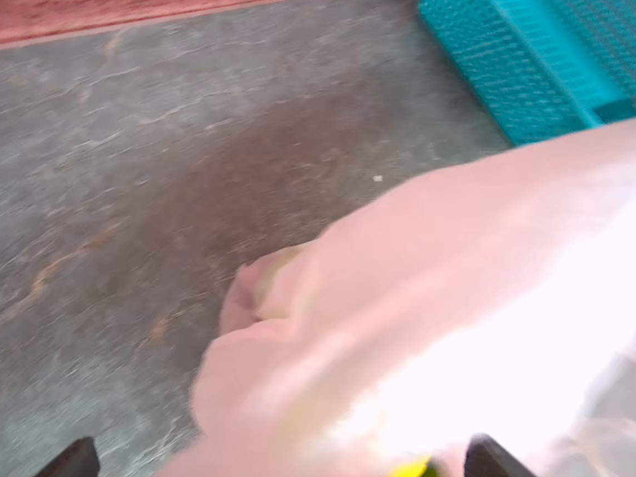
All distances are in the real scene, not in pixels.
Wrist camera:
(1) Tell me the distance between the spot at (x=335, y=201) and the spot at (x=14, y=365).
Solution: 32.3 centimeters
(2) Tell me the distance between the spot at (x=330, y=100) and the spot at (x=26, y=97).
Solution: 34.0 centimeters
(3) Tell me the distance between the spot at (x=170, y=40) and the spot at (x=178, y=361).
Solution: 35.9 centimeters
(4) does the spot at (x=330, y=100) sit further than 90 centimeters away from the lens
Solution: no
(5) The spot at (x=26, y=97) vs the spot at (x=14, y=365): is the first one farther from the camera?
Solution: yes
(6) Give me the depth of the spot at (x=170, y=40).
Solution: 44.4 centimeters
